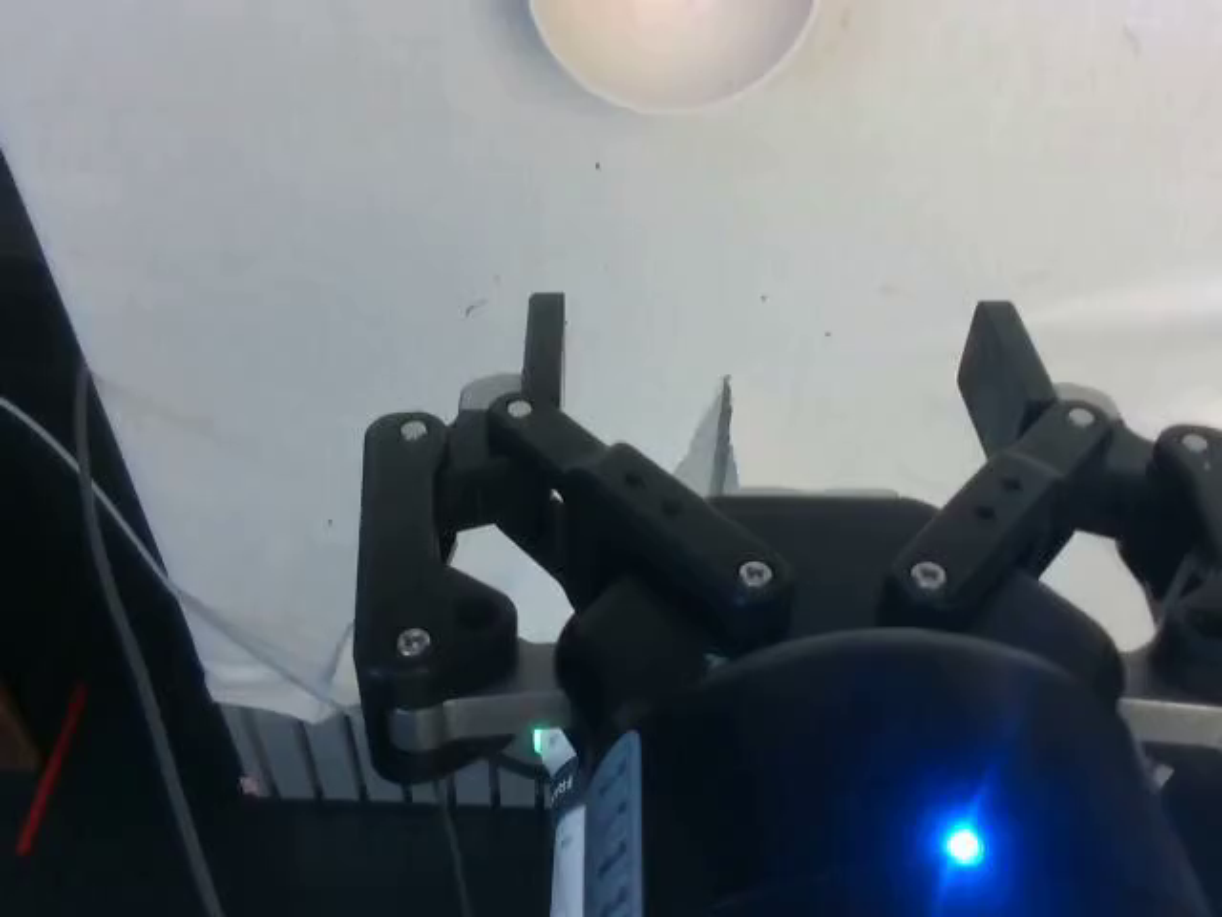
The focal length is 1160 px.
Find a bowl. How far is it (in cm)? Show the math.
Pixel: (674, 48)
Edge pixels: (552, 56), (789, 56)
Apparent size = 789 - 552 = 237 px
Actual size ~ 9.8 cm
Distance from the camera = focal length * actual size / apparent size = 1160 * 9.8 / 237 = 48.0 cm
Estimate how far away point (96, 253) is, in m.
0.633
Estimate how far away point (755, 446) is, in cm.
72.1
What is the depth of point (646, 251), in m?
0.620
